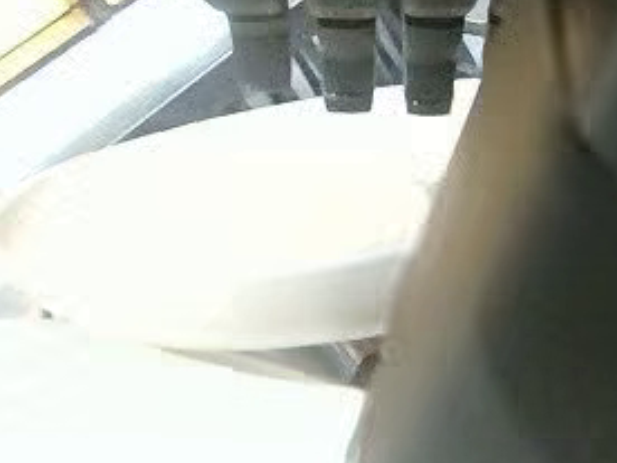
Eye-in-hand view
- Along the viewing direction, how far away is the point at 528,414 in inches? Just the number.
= 2.6
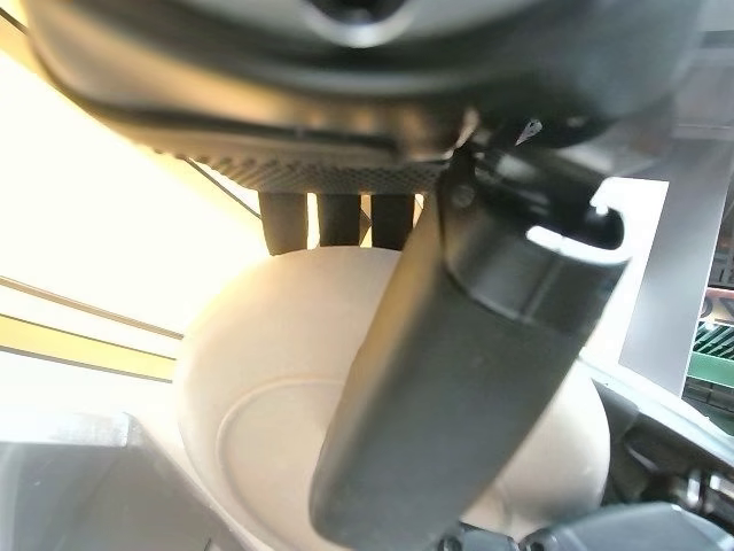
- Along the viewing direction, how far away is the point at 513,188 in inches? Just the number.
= 2.3
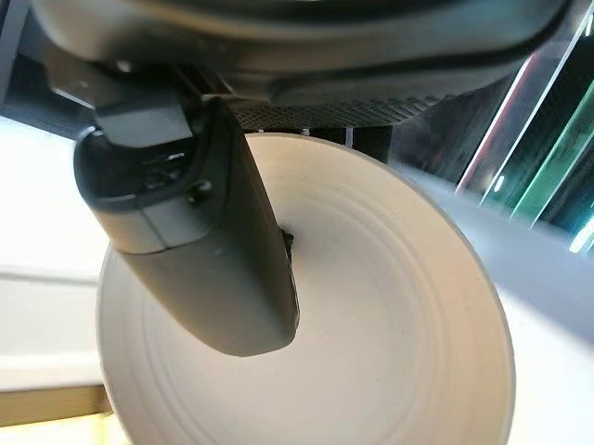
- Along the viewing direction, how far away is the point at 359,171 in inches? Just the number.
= 3.9
